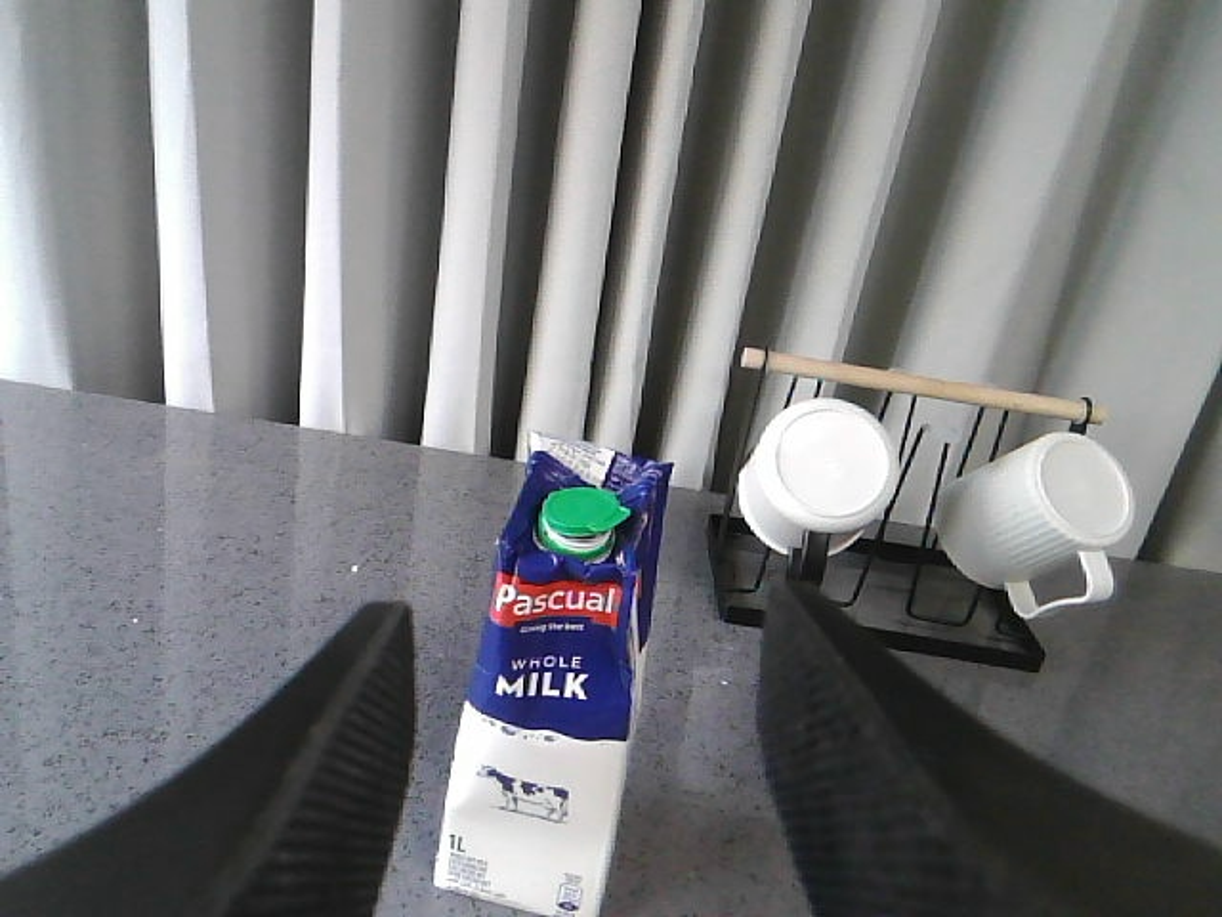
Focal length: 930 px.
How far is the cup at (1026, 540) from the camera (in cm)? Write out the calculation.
Actual size: about 11.6 cm
Endpoints: (963, 572), (1129, 489)
Apparent size = sqrt((1129 - 963)^2 + (572 - 489)^2) = 186 px
Depth = focal length * actual size / apparent size = 930 * 11.6 / 186 = 58.0 cm
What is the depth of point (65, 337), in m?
0.79
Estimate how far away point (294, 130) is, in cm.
75.7
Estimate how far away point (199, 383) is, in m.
0.80
